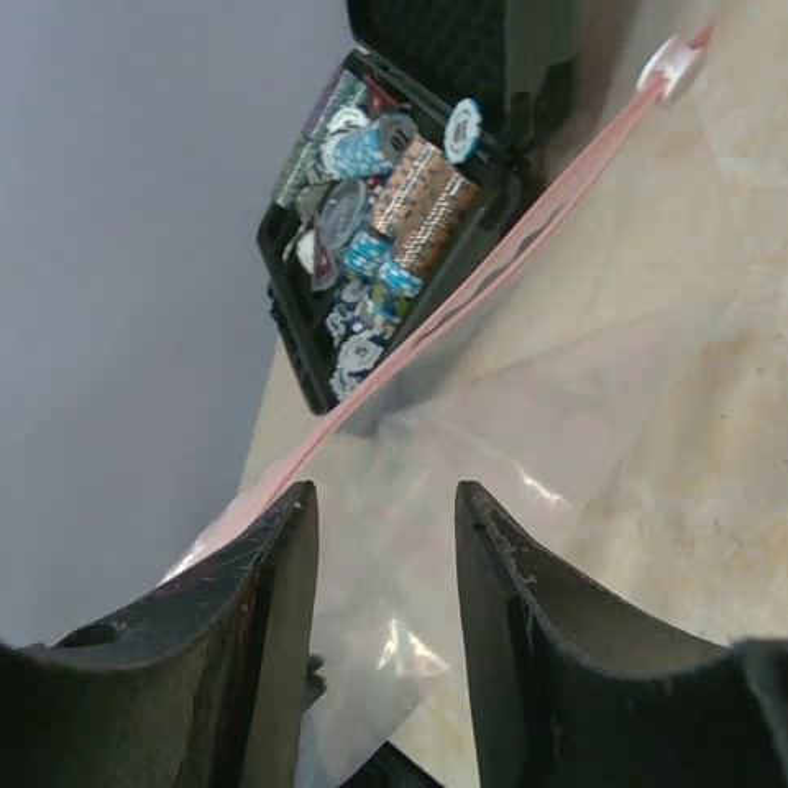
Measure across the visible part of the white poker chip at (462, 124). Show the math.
Physical span ≈ 4.1 cm
Edge pixels: (460, 163), (465, 98)
Span in pixels = √((465 − 460)² + (163 − 98)²) = 65 px
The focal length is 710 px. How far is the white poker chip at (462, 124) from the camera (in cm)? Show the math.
Depth = focal length × physical span / span in pixels = 710 × 4.1 / 65 = 44.8 cm
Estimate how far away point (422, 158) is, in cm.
47.3
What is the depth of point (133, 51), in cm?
70.4
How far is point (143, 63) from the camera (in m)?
0.710
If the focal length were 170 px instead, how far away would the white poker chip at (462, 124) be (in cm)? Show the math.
Depth = focal length × physical span / span in pixels = 170 × 4.1 / 65 = 10.7 cm
